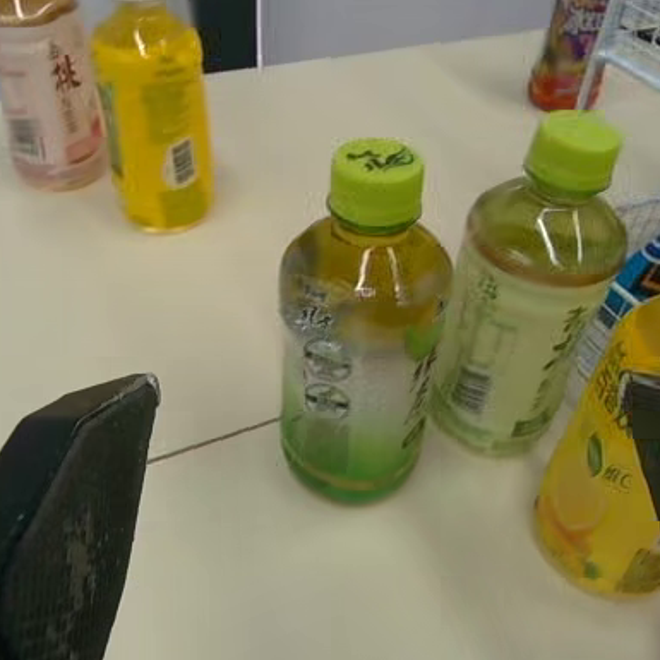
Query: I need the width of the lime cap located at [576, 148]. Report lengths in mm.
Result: Around 28 mm
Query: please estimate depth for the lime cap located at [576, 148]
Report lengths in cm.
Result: Around 22.5 cm
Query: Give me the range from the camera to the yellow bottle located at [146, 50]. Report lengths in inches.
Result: Around 13.9 in
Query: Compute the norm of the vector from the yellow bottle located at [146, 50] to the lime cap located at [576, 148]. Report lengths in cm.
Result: Around 23.6 cm
